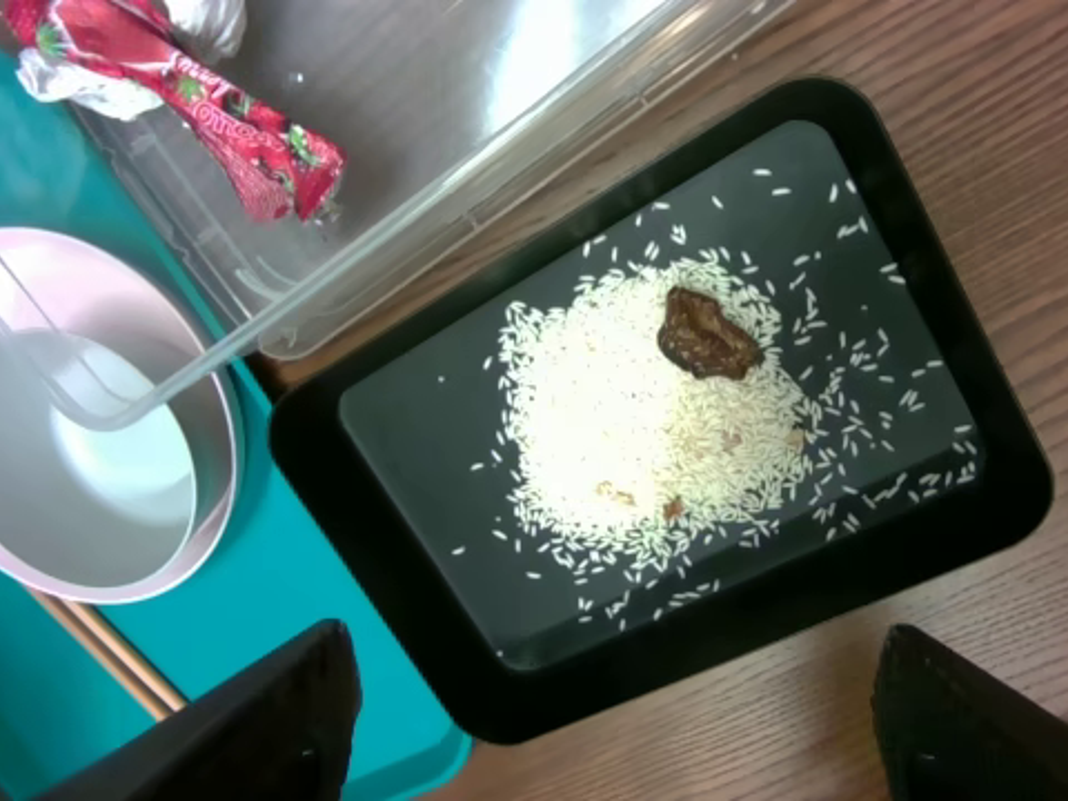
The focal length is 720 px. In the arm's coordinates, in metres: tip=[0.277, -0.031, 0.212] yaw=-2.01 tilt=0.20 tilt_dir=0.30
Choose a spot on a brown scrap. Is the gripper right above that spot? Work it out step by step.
Brown scrap: at (710, 330)
Spot straight below the gripper: (684, 353)
Error right in the picture ≈ 0.010 m
Error up in the picture ≈ 0.008 m
Picture right, in the arm's axes = (cos(yaw), sin(yaw)) = (cos(-2.01), sin(-2.01)) = (-0.425, -0.905)
Picture up, in the arm's axes = (-sin(yaw), cos(yaw)) = (0.905, -0.425)
Move = error right × picture right + error up × picture up = 0.010 × (-0.425, -0.905) + 0.008 × (0.905, -0.425) = (0.003, -0.012) m
Target = tip + move = (0.277, -0.031) + (0.003, -0.012) = (0.280, -0.043) m
Distance to move = √(0.003² + (-0.012)²) = 0.012 m
Lined up (within 0.02 m)? 0.012 < 0.02, so yes
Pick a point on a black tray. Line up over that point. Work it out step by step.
Black tray: at (953, 481)
Spot straight below the gripper: (684, 353)
Error right in the picture ≈ 0.114 m
Error up in the picture ≈ -0.056 m
Picture right, in the arm's axes = (cos(yaw), sin(yaw)) = (cos(-2.01), sin(-2.01)) = (-0.425, -0.905)
Picture up, in the arm's axes = (-sin(yaw), cos(yaw)) = (0.905, -0.425)
Move = error right × picture right + error up × picture up = 0.114 × (-0.425, -0.905) + (-0.056) × (0.905, -0.425) = (-0.099, -0.079) m
Target = tip + move = (0.277, -0.031) + (-0.099, -0.079) = (0.178, -0.110) m
Distance to move = √((-0.099)² + (-0.079)²) = 0.127 m
Already lined up (within 0.02 m)? 0.127 ≥ 0.02, so no
